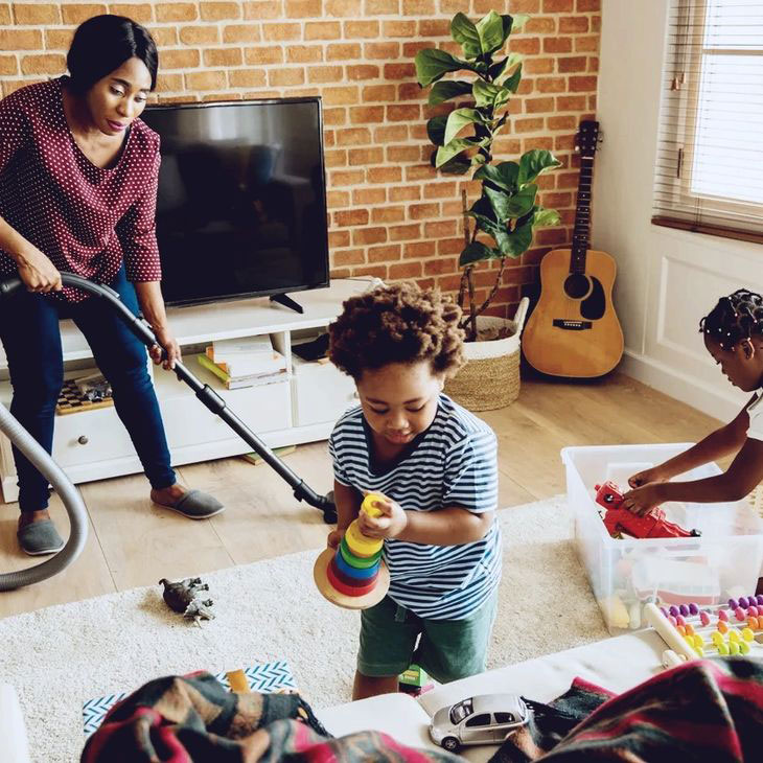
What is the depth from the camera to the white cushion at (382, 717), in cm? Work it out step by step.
Edges: (317, 713), (428, 728)
Real size across the view ≈ 16.2 cm
Size in the image = √((428 − 317)² + (728 − 713)²) = 112 px
Focal length ≈ 940 px
Depth = focal length × real size ÷ size in the image = 940 × 16.2 ÷ 112 = 136.0 cm
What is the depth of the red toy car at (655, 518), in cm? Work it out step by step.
Edges: (600, 484), (696, 537)
Real size across the view ≈ 27.1 cm
Size in the image = √((696 − 600)² + (537 − 484)²) = 110 px
Depth = focal length × real size ÷ size in the image = 940 × 27.1 ÷ 110 = 231.6 cm
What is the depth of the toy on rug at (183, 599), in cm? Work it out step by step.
Edges: (163, 600), (213, 600)
Real size across the view ≈ 13.0 cm
Size in the image = 213 − 163 = 50 px
Depth = focal length × real size ÷ size in the image = 940 × 13.0 ÷ 50 = 244.4 cm
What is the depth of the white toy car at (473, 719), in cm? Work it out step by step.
Edges: (428, 730), (530, 712)
Real size across the view ≈ 14.1 cm
Size in the image = √((530 − 428)² + (730 − 712)²) = 104 px
Depth = focal length × real size ÷ size in the image = 940 × 14.1 ÷ 104 = 127.4 cm
